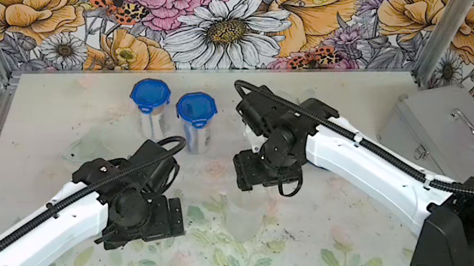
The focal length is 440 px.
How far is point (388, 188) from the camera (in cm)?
52.5
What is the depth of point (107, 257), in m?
0.906
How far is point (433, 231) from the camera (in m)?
0.462
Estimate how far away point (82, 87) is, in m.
1.212
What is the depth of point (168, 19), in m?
1.143
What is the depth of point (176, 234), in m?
0.732
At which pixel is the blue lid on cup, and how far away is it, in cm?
(149, 94), 99.8 cm
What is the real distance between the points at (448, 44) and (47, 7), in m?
1.039
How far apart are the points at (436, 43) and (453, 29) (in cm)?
5.6
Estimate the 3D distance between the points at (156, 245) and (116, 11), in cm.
58.7
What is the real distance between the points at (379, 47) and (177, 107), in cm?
62.2
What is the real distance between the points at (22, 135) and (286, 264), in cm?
70.0
